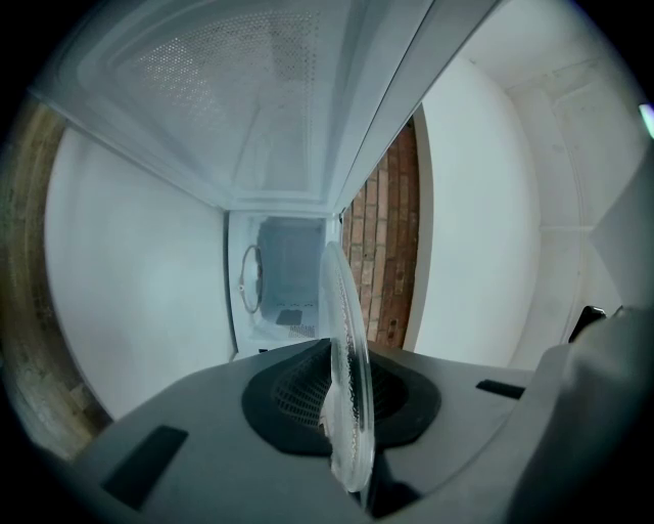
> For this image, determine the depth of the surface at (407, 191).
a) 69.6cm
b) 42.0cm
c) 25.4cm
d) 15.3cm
a) 69.6cm
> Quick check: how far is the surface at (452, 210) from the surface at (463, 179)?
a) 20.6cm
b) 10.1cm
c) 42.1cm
a) 20.6cm
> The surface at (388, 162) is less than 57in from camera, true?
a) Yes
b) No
a) Yes
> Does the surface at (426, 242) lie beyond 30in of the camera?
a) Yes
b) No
b) No
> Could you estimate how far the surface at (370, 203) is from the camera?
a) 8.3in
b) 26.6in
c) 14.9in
b) 26.6in
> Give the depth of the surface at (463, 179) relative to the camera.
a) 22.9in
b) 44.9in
a) 22.9in
